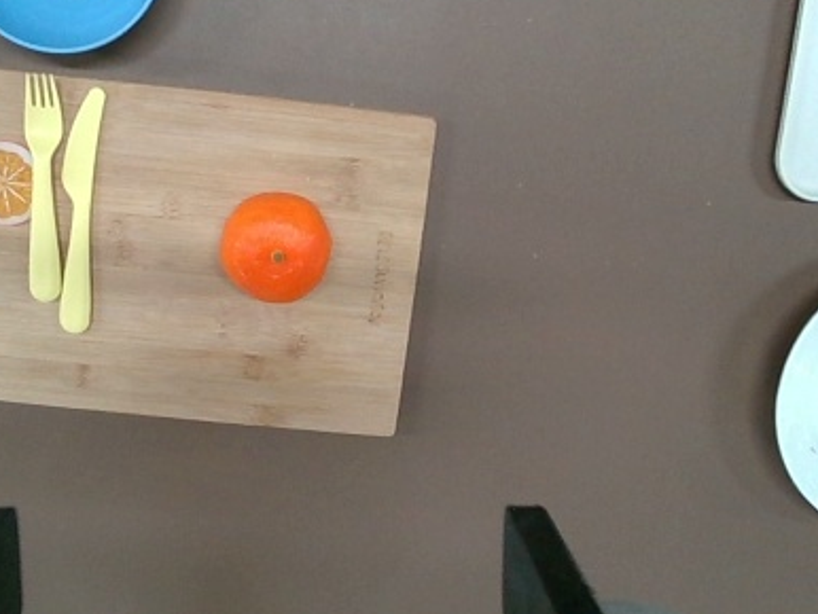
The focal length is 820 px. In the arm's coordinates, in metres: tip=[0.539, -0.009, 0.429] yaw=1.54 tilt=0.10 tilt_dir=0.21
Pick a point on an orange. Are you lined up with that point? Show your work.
Orange: at (278, 242)
Spot straight below the gripper: (285, 199)
Offset right in the picture ≈ -0.004 m
Offset up in the picture ≈ -0.024 m
Picture right, in the arm's axes = (cos(yaw), sin(yaw)) = (cos(1.54), sin(1.54)) = (0.031, 1.000)
Picture up, in the arm's axes = (-sin(yaw), cos(yaw)) = (-1.000, 0.031)
Move = offset right × picture right + offset up × picture up = -0.004 × (0.031, 1.000) + (-0.024) × (-1.000, 0.031) = (0.024, -0.005) m
Target = tip + move = (0.539, -0.009) + (0.024, -0.005) = (0.563, -0.014) m
Distance to move = √(0.024² + (-0.005)²) = 0.025 m
Lined up (within 0.02 m)? 0.025 ≥ 0.02, so no
